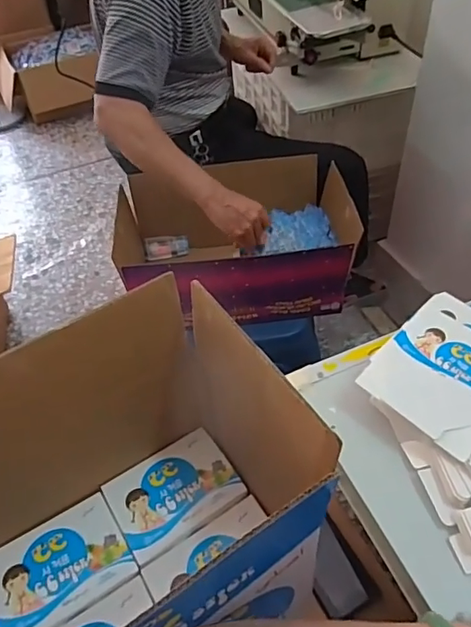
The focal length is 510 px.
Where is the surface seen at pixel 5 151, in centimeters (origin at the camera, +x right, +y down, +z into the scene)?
(-112.1, -79.0, 241.1)

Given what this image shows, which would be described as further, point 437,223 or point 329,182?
point 437,223

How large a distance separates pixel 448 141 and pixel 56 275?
132.3cm

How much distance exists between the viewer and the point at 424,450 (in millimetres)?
568

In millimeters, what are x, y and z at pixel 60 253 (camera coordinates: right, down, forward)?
(-659, -224, 1878)

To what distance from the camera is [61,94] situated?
8.137 feet

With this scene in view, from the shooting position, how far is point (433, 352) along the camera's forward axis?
61.5 cm

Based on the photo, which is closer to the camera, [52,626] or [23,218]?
[52,626]

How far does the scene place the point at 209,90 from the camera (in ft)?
3.648

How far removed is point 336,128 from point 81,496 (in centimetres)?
127.7

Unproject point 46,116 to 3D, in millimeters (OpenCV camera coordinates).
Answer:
(-982, -1021, 2562)

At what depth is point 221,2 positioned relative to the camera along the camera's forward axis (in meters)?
1.723

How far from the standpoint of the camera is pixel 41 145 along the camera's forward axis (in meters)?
2.437

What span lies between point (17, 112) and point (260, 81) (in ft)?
5.397

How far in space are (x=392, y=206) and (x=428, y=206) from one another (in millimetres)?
161

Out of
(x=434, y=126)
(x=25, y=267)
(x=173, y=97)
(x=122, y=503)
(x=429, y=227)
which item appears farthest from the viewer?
(x=25, y=267)

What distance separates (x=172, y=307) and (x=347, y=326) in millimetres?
1100

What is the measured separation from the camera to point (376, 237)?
164.4 centimetres

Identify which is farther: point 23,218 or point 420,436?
point 23,218

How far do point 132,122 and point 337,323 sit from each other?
87.4 centimetres

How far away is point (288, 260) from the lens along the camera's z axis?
91.2cm

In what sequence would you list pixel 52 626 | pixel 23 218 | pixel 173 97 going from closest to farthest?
pixel 52 626 → pixel 173 97 → pixel 23 218
